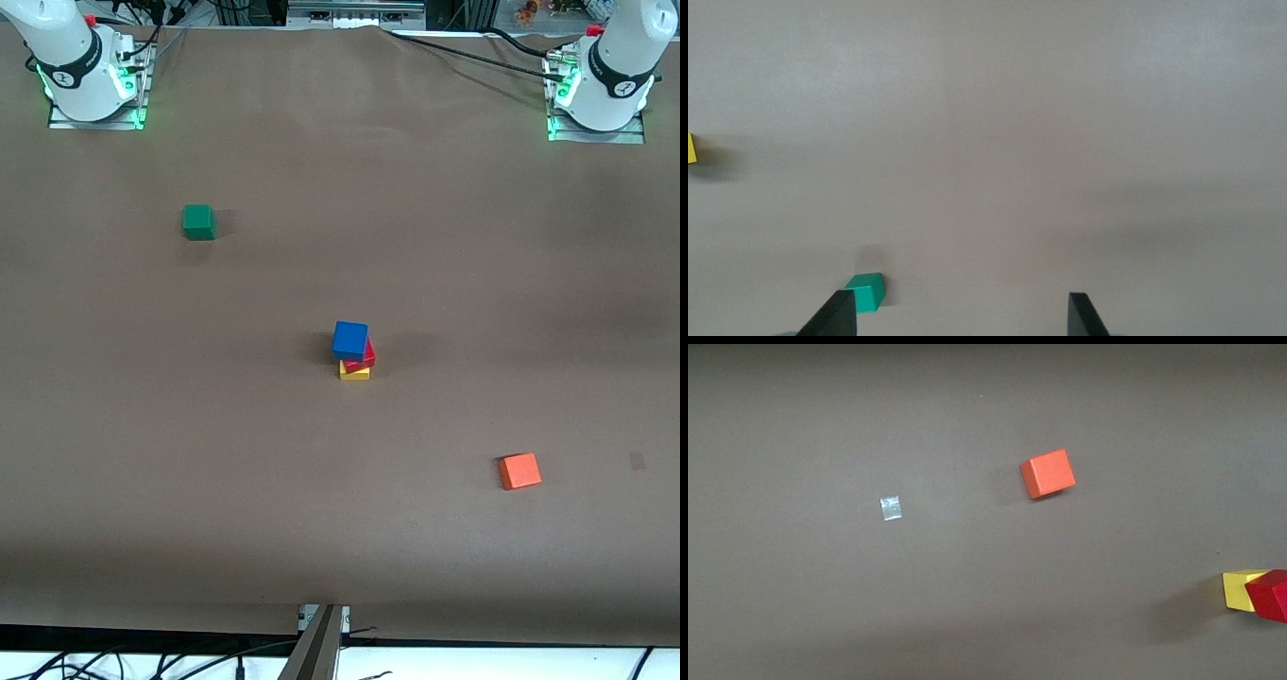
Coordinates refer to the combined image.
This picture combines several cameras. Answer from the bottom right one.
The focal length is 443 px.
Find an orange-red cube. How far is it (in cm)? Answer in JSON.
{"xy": [1045, 471], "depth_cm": 56.1}
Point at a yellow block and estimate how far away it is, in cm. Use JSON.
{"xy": [1241, 591], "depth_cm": 59.1}
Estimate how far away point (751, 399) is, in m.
0.59
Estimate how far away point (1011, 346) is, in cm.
61.4
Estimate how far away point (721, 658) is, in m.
0.57
